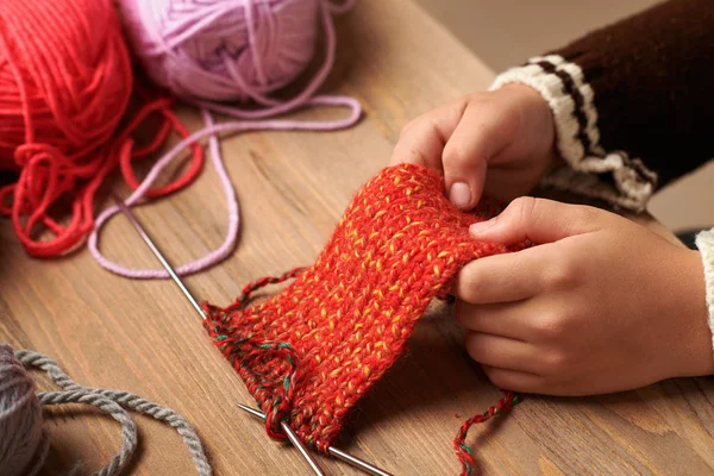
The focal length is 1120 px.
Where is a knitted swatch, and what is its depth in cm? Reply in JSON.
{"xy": [350, 302], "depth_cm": 40.3}
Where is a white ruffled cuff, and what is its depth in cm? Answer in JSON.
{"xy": [582, 136], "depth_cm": 45.6}
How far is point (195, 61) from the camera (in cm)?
49.3
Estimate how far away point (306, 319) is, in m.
0.412
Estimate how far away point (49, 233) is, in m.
0.464
